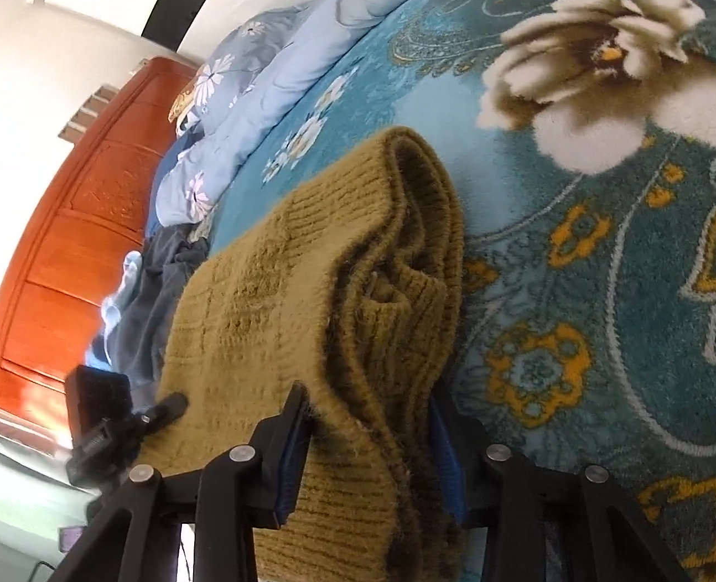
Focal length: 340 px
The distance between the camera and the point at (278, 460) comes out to three inches.
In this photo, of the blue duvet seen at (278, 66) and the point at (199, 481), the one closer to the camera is the point at (199, 481).
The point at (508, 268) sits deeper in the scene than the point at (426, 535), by one inch.
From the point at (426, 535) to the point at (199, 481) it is three inches.
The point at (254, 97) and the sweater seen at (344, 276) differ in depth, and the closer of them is the sweater seen at (344, 276).
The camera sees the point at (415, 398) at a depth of four inches.
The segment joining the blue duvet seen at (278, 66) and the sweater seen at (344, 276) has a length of twenty-six inches.
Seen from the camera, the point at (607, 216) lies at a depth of four inches.
